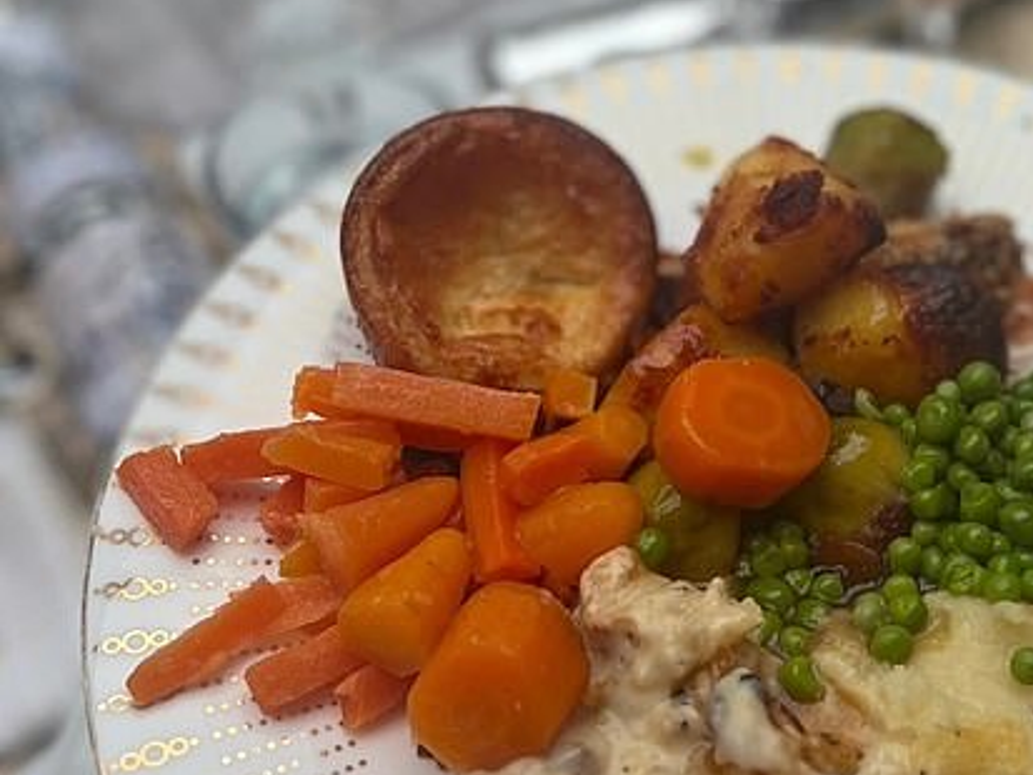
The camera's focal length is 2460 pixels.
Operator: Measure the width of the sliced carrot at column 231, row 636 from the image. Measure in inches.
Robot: 0.4 inches
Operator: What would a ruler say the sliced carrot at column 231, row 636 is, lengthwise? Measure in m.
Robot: 0.050 metres
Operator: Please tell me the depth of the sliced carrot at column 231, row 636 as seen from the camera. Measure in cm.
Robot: 54.2 centimetres
